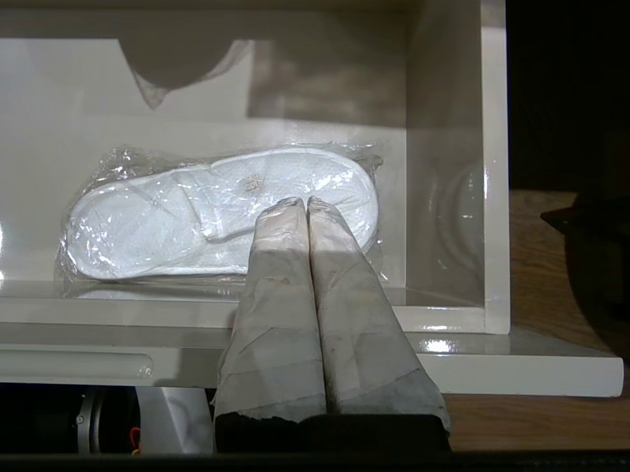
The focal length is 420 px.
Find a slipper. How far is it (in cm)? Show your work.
Location: (163, 223)
Edge pixels: (66, 250), (373, 187)
Span in pixels = √((373 − 66)² + (250 − 187)²) = 313 px
Real span ≈ 25.6 cm
Depth = focal length × real span / span in pixels = 420 × 25.6 / 313 = 34.4 cm
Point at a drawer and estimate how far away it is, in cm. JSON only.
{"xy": [2, 90], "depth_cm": 38.4}
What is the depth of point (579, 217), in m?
0.691
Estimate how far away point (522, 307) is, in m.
0.717
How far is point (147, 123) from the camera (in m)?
0.383
